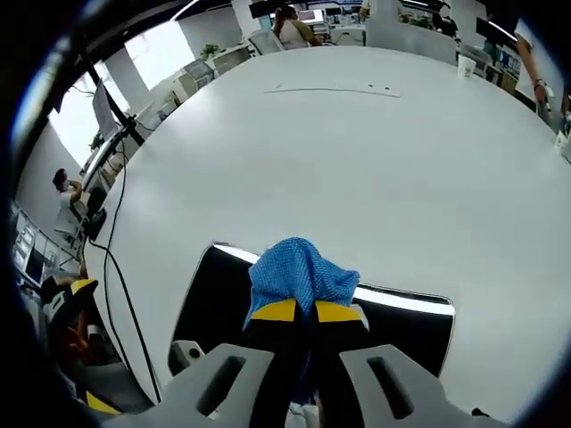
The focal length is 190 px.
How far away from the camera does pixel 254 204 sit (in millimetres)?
198

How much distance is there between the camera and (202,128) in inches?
13.63

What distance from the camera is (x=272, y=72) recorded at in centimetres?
47.5

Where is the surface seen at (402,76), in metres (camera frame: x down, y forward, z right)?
(-0.374, 0.330, 0.290)

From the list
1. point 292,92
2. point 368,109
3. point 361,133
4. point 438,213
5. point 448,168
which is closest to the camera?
point 438,213

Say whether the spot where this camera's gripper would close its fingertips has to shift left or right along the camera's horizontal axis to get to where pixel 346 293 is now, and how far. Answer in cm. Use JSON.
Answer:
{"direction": "right", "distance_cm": 2.1}

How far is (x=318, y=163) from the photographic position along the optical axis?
209mm

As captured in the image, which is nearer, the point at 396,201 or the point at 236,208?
the point at 396,201

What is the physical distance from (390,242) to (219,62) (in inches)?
148.58

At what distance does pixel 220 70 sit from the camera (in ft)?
7.743

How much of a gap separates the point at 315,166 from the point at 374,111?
6.39 inches

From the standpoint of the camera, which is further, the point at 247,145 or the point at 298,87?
the point at 298,87

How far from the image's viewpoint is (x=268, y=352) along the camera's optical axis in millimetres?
57

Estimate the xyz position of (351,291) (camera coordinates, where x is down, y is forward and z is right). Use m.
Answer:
(0.047, 0.108, 0.036)

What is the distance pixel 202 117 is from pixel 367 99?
0.385 metres

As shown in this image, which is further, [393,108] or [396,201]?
[393,108]

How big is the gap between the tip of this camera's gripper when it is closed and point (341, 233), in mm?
59

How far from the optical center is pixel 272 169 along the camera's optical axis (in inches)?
8.66

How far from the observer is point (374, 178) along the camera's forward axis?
0.182 m

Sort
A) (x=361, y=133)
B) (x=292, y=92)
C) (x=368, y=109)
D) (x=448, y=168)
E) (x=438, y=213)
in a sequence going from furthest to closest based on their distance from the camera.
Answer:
1. (x=292, y=92)
2. (x=368, y=109)
3. (x=361, y=133)
4. (x=448, y=168)
5. (x=438, y=213)

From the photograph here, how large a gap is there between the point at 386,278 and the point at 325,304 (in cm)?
6.3

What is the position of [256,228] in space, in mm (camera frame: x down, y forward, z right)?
(12, 181, -37)

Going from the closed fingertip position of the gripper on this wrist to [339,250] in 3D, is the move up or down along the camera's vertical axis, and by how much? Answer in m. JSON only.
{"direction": "up", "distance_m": 0.027}

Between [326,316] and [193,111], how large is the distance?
0.631 meters

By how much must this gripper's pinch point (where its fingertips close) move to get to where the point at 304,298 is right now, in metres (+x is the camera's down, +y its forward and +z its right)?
(-0.008, -0.027, -0.005)

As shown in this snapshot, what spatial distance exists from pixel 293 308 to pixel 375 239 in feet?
0.309

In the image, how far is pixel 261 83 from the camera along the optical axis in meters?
0.426
